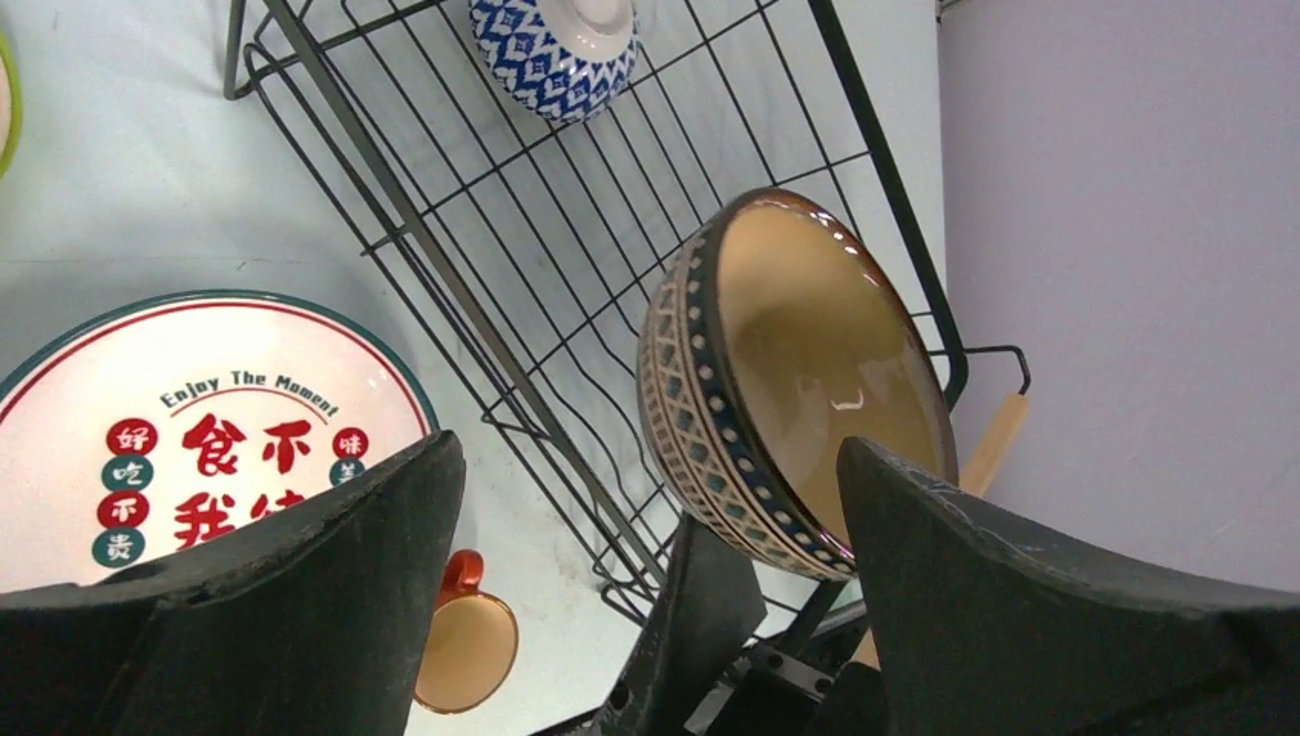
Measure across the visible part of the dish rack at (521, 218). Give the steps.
Real size ≈ 32.7 cm
Opposite edges: (419, 323), (852, 56)
Size in the image = √((852 − 419)² + (323 − 56)²) = 509 px
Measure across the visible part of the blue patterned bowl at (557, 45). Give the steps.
Real size ≈ 9.4 cm
Opposite edges: (486, 61), (635, 61)
Size in the image = 635 − 486 = 149 px
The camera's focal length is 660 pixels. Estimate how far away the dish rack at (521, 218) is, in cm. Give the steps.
Distance = focal length × real size / size in the image = 660 × 32.7 / 509 = 42.4 cm
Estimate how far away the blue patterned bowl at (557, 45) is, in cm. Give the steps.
Distance = focal length × real size / size in the image = 660 × 9.4 / 149 = 41.6 cm
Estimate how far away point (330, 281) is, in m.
0.367
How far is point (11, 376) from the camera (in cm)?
25.9
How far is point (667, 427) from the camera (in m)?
0.161
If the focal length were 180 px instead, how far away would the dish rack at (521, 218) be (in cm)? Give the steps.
Distance = focal length × real size / size in the image = 180 × 32.7 / 509 = 11.6 cm
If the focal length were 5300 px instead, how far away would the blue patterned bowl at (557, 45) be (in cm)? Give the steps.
Distance = focal length × real size / size in the image = 5300 × 9.4 / 149 = 334.4 cm
